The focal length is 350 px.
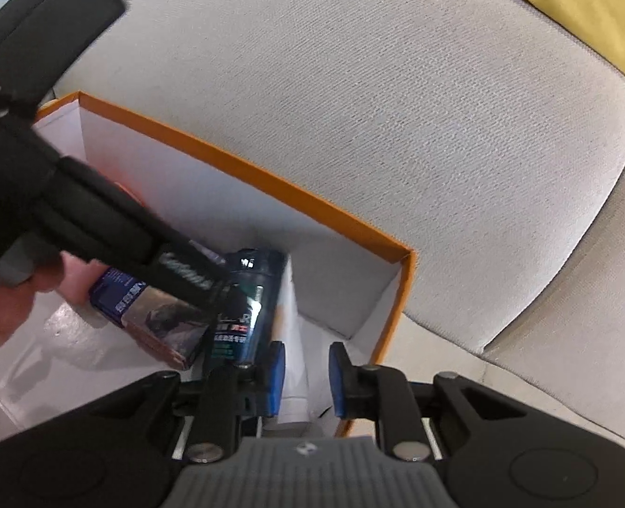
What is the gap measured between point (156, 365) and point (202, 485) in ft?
0.713

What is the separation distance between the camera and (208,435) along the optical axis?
0.060 metres

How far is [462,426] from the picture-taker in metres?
0.062

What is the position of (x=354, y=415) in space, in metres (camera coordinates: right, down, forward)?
(0.011, 0.044, 0.088)

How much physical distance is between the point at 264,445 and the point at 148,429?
0.99 inches

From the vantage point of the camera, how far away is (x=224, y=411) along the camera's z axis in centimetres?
7.0

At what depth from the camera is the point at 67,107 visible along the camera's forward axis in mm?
225

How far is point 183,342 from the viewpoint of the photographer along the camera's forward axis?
214 mm

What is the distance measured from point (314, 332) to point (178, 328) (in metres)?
0.110

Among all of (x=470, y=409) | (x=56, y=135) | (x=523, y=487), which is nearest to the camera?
(x=523, y=487)

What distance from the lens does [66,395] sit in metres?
0.201

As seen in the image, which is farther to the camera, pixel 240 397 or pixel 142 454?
pixel 240 397

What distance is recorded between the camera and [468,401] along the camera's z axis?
0.071m

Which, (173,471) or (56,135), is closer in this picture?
(173,471)

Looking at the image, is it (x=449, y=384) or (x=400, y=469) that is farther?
(x=449, y=384)

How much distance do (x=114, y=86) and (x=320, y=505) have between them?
0.451 meters

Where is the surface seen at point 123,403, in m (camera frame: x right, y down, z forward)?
(-0.046, 0.036, 0.071)

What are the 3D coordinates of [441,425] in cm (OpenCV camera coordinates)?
(3.2, 4.2, 7.5)

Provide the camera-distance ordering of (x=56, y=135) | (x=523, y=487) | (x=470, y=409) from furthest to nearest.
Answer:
(x=56, y=135) > (x=470, y=409) > (x=523, y=487)

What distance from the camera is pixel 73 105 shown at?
230 mm

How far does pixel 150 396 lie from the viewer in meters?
0.074

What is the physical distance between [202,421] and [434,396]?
2.29 inches

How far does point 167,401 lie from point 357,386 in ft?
0.170
